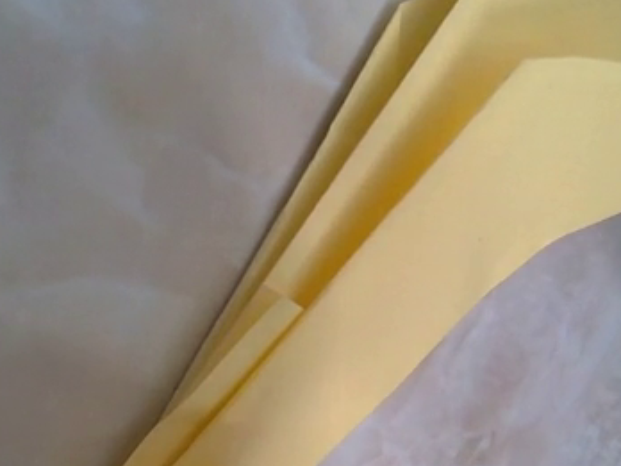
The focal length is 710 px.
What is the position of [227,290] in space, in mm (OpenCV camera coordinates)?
(-9, 6, 77)

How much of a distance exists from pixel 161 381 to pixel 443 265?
0.164 feet

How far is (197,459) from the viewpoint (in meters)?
0.080

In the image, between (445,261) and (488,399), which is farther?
(488,399)

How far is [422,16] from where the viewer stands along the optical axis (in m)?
0.086

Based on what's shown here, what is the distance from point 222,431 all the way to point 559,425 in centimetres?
13.9

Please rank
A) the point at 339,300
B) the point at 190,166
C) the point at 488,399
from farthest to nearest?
the point at 488,399, the point at 339,300, the point at 190,166

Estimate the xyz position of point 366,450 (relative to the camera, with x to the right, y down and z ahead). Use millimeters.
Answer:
(9, 36, 116)

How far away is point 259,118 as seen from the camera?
7.2 centimetres

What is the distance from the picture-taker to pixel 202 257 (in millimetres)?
72

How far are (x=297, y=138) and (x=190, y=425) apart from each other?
0.034 meters

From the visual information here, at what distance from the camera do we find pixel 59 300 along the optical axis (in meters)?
0.061

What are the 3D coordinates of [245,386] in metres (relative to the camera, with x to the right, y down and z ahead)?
(-0.008, 0.018, 0.082)

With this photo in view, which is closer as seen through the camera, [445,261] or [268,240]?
[268,240]

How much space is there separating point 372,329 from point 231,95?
0.044 m

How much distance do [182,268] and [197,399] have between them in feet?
0.053

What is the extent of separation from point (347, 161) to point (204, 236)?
21mm

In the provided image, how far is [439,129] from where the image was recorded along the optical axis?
0.311ft

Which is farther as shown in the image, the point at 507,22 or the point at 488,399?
the point at 488,399

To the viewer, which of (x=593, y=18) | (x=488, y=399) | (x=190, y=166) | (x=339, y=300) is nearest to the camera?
(x=190, y=166)

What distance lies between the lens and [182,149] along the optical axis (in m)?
0.066

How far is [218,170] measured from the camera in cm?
7.0

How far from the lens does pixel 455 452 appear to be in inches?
5.75
